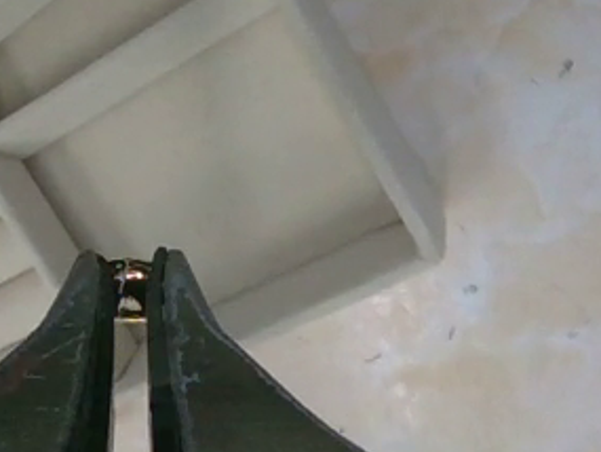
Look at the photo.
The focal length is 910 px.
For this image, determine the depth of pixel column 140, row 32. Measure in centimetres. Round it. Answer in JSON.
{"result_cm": 20}
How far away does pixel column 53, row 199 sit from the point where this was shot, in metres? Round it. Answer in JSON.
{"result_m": 0.22}
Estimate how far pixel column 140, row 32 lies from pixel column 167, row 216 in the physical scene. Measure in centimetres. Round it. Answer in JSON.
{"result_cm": 5}
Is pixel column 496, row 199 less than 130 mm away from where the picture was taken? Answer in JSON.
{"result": false}
